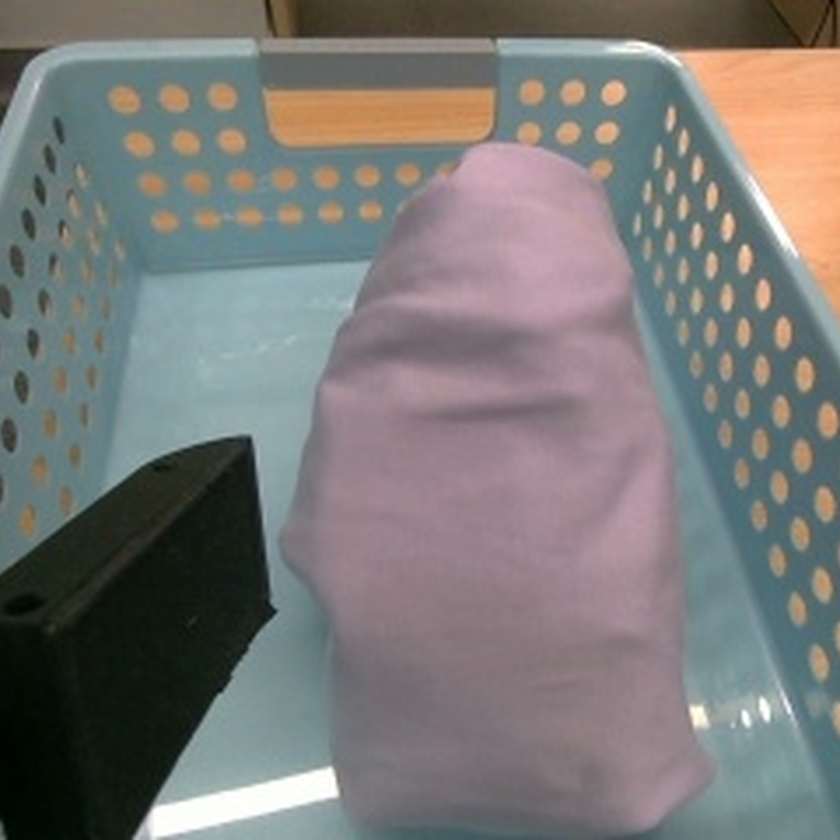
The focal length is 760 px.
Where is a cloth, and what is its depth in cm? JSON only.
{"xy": [481, 533], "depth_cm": 15.4}
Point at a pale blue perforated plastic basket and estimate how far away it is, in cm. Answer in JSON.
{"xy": [169, 236], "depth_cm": 28.1}
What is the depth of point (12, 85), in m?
1.342
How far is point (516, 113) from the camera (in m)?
0.273
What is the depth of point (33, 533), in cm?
18.5
